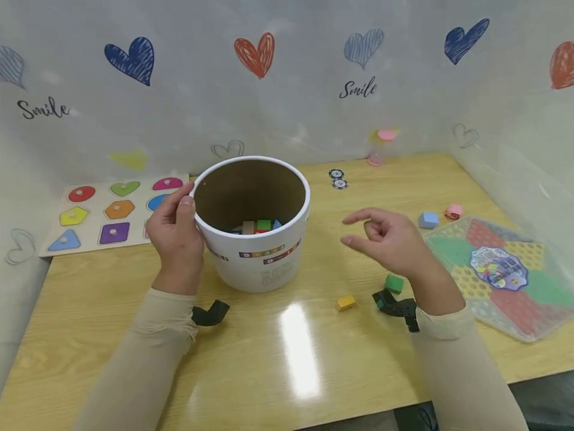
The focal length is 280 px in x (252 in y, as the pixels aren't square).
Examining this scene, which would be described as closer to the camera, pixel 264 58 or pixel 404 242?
pixel 404 242

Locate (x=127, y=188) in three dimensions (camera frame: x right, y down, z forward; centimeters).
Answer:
(-39.2, -7.3, 69.0)

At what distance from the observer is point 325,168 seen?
76.0 cm

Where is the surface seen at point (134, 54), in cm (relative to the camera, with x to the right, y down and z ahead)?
(-25.1, -29.4, 46.1)

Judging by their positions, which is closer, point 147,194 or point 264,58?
point 264,58

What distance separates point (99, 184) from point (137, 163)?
0.382 ft

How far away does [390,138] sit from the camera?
0.724 m

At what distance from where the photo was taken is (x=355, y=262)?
56.4 centimetres

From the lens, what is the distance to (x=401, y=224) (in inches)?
15.28

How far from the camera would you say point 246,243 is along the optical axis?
38.2 centimetres

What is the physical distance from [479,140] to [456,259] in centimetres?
34.5

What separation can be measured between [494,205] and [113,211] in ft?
2.956

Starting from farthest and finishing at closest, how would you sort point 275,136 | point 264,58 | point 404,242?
point 275,136, point 264,58, point 404,242

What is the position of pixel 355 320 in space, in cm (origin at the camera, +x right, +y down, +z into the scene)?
(12.3, 20.9, 51.3)

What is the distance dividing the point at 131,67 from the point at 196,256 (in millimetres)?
381

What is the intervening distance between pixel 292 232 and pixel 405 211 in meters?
0.357

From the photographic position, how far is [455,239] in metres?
0.601

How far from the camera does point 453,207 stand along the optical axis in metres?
0.645

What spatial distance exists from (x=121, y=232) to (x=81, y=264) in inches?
3.83

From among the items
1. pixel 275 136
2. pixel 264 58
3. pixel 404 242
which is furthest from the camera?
pixel 275 136

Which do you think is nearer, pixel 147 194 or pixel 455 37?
pixel 455 37

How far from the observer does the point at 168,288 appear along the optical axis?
388 millimetres

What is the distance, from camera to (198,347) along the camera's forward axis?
0.465 meters
